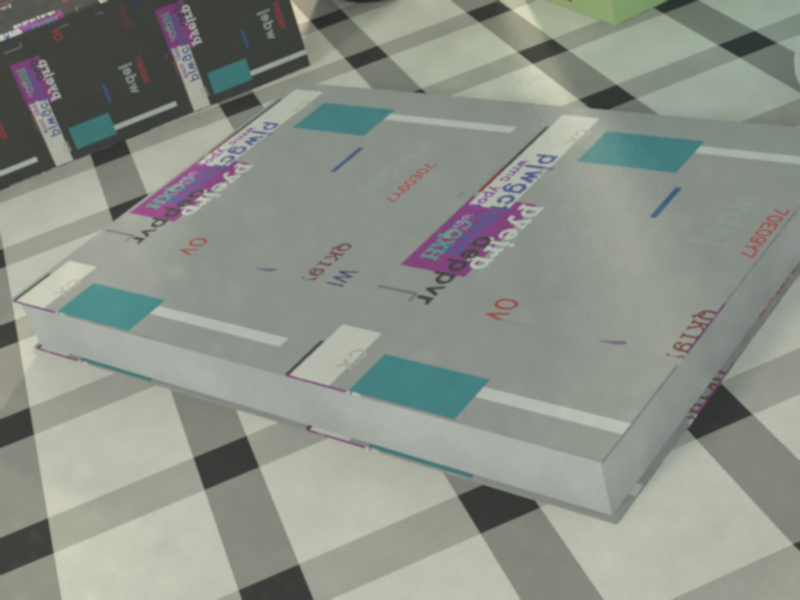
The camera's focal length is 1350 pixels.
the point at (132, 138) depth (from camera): 57cm
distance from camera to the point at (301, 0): 66cm
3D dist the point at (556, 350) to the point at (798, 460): 6cm
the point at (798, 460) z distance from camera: 32cm
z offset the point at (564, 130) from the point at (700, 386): 10cm
